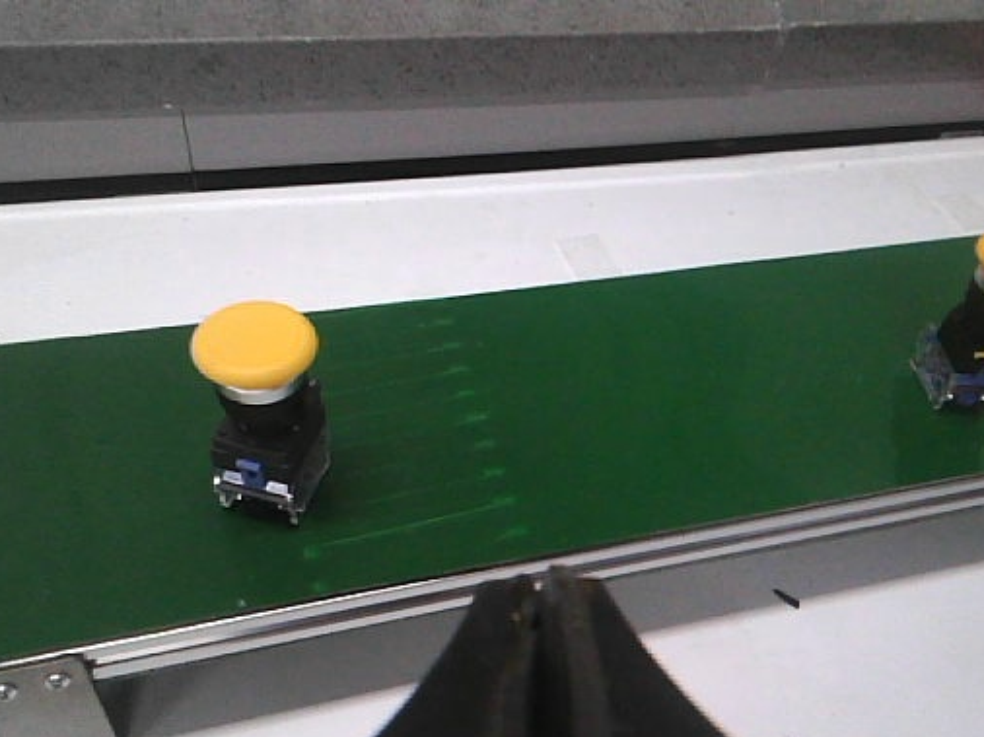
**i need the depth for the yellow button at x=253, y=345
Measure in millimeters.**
Roughly 303 mm from the viewpoint.

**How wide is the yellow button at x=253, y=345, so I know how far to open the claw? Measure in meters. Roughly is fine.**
The yellow button at x=253, y=345: about 0.04 m.

